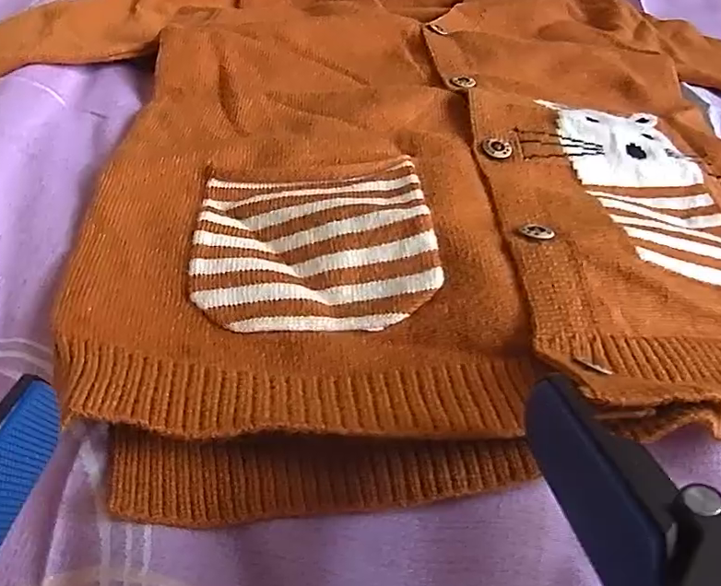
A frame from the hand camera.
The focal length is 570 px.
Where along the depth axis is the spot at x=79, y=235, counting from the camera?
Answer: ~173 mm
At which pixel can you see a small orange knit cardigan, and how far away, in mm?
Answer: x=315, y=99, 243 mm
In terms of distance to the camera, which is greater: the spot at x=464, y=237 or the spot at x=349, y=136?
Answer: the spot at x=349, y=136
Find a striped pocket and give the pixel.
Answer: x=315, y=253
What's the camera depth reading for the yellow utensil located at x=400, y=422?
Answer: not found
